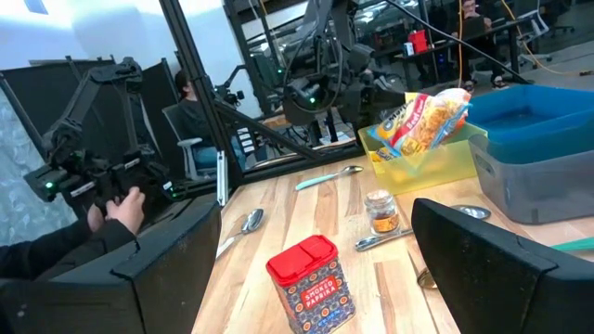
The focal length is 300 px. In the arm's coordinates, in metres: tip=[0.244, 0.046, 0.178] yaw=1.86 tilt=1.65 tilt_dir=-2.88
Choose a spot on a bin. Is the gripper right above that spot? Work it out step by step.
Bin: pixel (440, 166)
Going straight down, the gripper lands: below the picture
Error right in the picture ~ 0.180 m
Error up in the picture ~ 0.371 m
Picture right, in the arm's axes = (cos(yaw), sin(yaw)) = (cos(1.86), sin(1.86)) = (-0.285, 0.958)
Picture up, in the arm's axes = (-sin(yaw), cos(yaw)) = (-0.958, -0.285)
Move = error right * picture right + error up * picture up = 0.180 * (-0.285, 0.958) + 0.371 * (-0.958, -0.285) = (-0.407, 0.067) m
Target = tip + move = (0.244, 0.046) + (-0.407, 0.067) = (-0.163, 0.113) m
Distance to move = sqrt((-0.407)**2 + 0.067**2) = 0.412 m
Lined up (within 0.02 m)? 0.412 >= 0.02, so no
